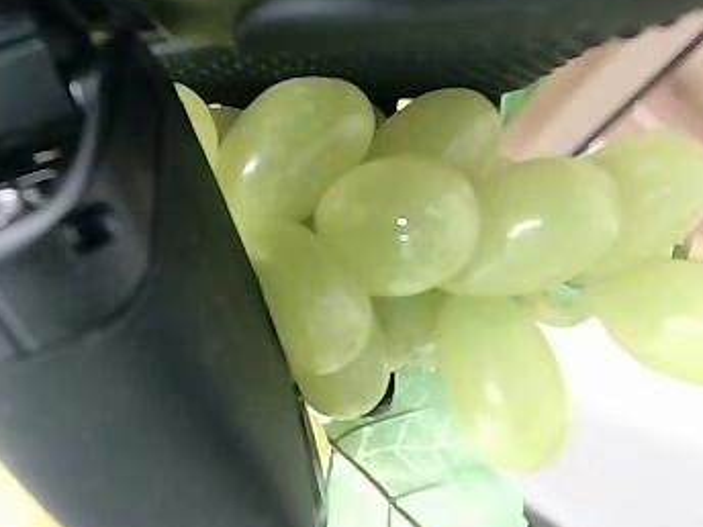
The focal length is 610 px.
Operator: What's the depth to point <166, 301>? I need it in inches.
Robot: 2.3 in
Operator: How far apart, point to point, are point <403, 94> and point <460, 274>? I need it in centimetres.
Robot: 3.1 cm
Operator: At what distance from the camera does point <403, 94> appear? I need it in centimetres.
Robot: 10.6 cm
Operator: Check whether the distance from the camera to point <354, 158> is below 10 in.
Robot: Yes
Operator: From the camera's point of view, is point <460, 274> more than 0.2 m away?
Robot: No
